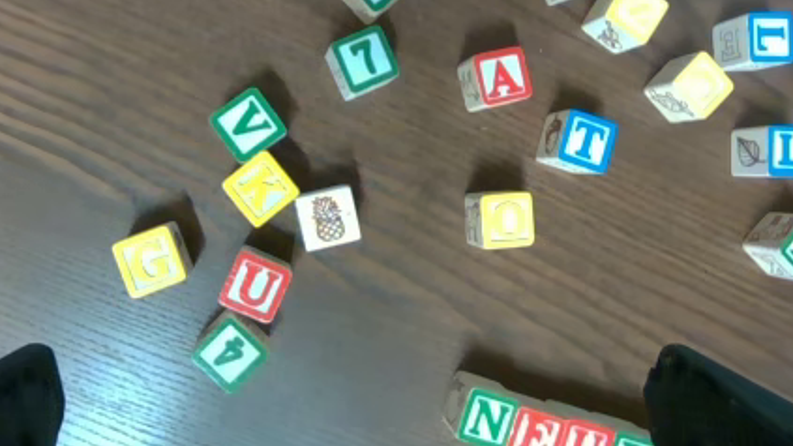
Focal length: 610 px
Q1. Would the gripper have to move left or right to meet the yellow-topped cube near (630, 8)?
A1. For the yellow-topped cube near (630, 8), it's right.

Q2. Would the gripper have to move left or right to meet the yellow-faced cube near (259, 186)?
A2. For the yellow-faced cube near (259, 186), it's left.

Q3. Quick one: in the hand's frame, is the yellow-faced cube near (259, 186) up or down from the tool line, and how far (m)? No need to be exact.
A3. Shift 0.08 m down.

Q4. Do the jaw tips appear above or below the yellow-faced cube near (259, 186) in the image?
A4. In the image, the jaw tips are below the yellow-faced cube near (259, 186).

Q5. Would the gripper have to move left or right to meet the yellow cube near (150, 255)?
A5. For the yellow cube near (150, 255), it's left.

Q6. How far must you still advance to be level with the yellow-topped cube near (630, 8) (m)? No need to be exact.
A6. About 0.28 m, forward only.

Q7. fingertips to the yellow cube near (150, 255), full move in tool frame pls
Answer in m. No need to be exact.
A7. Move the gripper 0.10 m left, 0.11 m down and 0.19 m forward.

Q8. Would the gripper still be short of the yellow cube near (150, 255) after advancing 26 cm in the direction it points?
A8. No

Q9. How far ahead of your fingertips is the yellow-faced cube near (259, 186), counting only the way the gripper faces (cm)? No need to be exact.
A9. 21 cm along the approach axis.

